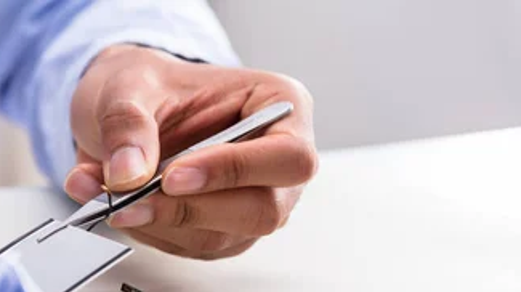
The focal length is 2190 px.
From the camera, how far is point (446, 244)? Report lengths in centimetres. ~100.1 cm
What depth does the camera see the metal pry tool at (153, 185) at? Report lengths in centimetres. ~88.1 cm
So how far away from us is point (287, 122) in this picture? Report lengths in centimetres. ~93.3 cm
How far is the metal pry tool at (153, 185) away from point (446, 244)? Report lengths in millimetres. ~185 mm
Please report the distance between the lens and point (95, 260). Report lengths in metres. ~0.787 m
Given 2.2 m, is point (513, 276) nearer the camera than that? yes
